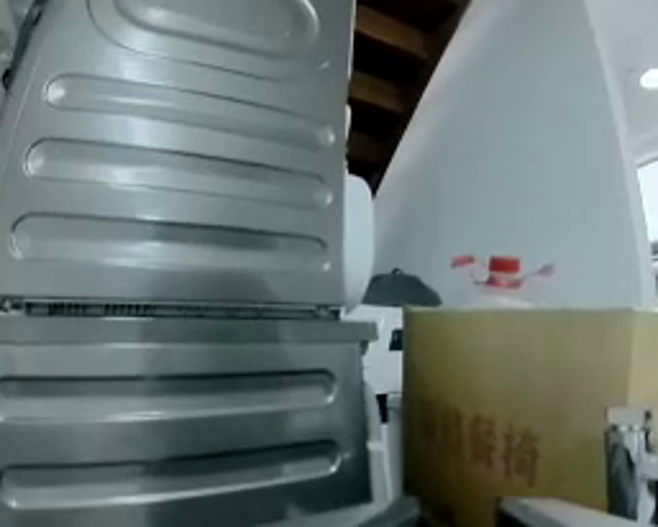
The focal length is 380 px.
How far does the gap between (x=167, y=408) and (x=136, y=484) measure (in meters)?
0.09

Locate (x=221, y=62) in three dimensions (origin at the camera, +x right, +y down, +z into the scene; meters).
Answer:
(-0.160, -0.278, 0.543)

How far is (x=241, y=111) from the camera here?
1.773 feet

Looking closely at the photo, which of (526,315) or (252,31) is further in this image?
(252,31)

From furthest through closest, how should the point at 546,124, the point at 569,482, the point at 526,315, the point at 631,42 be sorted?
the point at 631,42 > the point at 546,124 > the point at 526,315 > the point at 569,482

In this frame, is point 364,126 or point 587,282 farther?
point 364,126

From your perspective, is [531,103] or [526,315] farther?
[531,103]

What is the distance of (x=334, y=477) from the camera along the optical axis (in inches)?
18.47

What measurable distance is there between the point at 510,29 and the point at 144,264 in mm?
1560

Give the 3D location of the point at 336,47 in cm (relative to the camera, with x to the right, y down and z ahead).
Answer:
(-0.3, -35.7, 62.5)

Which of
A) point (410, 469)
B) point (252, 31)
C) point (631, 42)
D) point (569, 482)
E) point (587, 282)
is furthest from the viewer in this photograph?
point (631, 42)

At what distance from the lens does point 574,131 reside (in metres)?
1.00

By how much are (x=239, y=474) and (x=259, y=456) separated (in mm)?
32

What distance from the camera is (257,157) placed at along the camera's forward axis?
53.5cm

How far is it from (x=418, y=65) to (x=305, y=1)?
3.798 ft

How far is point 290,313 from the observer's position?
1.680 ft

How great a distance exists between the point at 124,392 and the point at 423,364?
538 mm

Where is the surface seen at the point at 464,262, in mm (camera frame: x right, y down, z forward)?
(278, -7, 774)

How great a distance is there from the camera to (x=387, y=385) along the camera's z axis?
3.918 ft

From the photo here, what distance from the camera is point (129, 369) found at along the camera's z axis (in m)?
0.42

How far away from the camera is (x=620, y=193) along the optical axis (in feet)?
2.76

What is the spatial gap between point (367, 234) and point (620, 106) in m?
0.93

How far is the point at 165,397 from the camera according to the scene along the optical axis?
16.95 inches
